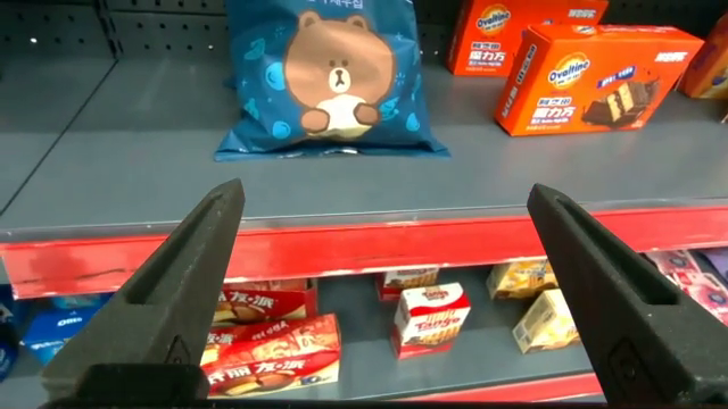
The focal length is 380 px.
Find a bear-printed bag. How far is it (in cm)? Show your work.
Pixel: (327, 78)
Edge pixels: (233, 80), (422, 80)
Apparent span = 422 - 233 = 189 px
Physical span: about 16.3 cm
Depth = focal length * physical span / apparent span = 380 * 16.3 / 189 = 32.8 cm
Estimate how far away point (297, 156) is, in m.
0.350
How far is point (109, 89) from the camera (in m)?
0.402
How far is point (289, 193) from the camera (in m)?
0.312
